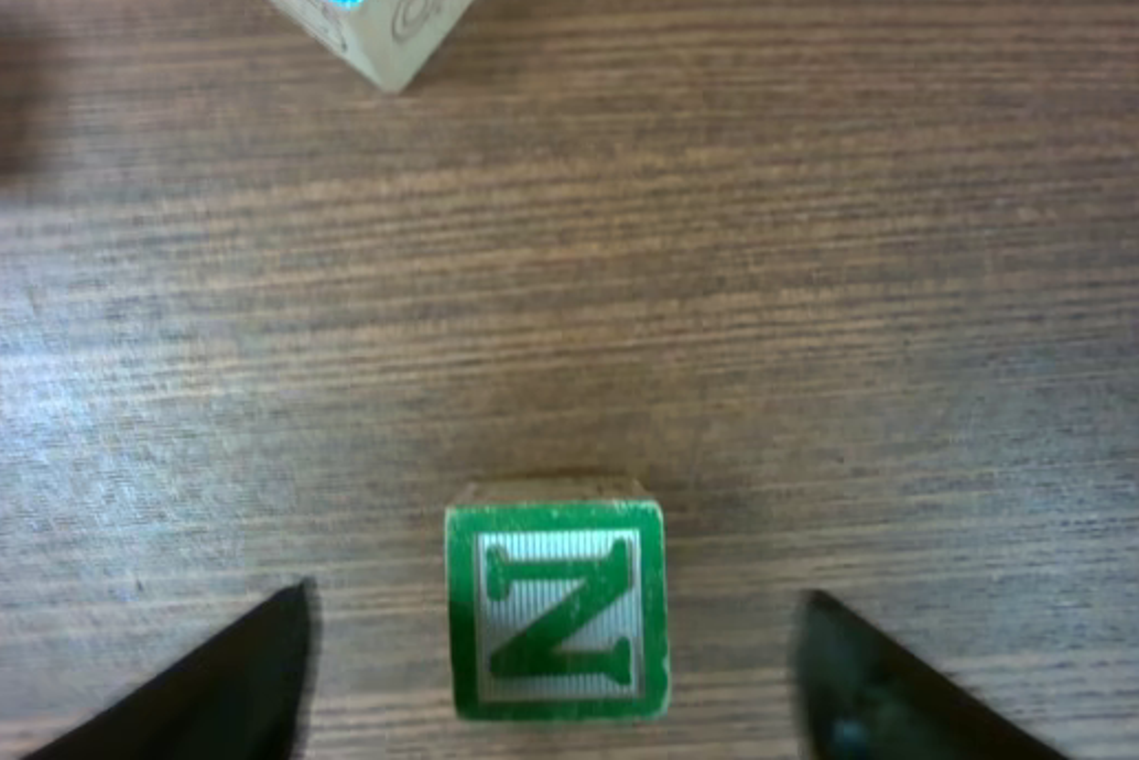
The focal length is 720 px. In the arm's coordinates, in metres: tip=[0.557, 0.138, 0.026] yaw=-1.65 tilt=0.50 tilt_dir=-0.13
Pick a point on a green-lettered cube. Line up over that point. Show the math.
Green-lettered cube: pixel (558, 639)
Going straight down, the gripper lands at: (553, 623)
Error right in the picture ≈ 0.000 m
Error up in the picture ≈ -0.001 m
Picture right, in the arm's axes = (cos(yaw), sin(yaw)) = (cos(-1.65), sin(-1.65)) = (-0.079, -0.997)
Picture up, in the arm's axes = (-sin(yaw), cos(yaw)) = (0.997, -0.079)
Move = error right * picture right + error up * picture up = 0.000 * (-0.079, -0.997) + (-0.001) * (0.997, -0.079) = (-0.001, 0.000) m
Goal = tip + move = (0.557, 0.138) + (-0.001, 0.000) = (0.556, 0.138) m
Distance to move = sqrt((-0.001)^2 + 0.000^2) = 0.001 m
Lined up before moving (within 0.02 m)? 0.001 < 0.02, so yes
